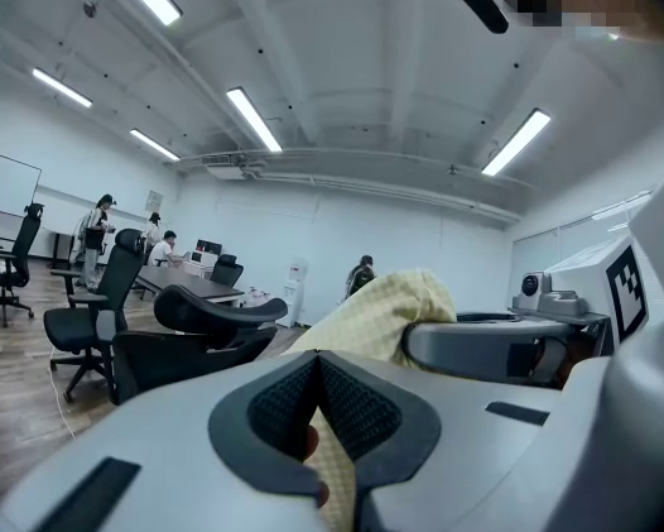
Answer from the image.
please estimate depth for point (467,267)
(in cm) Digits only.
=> 350
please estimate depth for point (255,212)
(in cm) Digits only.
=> 424
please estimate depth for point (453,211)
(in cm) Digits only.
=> 363
